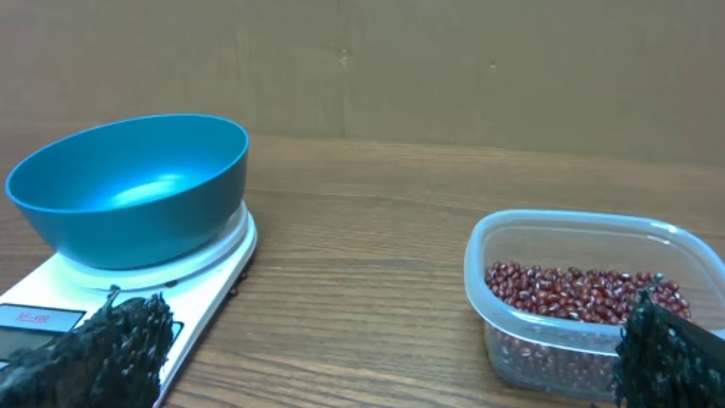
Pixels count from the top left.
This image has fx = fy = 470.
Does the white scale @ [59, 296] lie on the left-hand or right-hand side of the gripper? left
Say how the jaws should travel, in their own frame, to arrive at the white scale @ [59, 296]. left: 9.7 in; down: 6.4 in; forward: 7.4 in
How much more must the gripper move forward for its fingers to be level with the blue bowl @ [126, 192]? 11.5 in
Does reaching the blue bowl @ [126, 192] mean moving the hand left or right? left
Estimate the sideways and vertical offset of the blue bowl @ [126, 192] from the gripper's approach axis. left: 9.8 in; down: 5.3 in
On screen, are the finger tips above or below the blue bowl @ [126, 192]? below
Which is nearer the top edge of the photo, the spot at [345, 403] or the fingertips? the fingertips
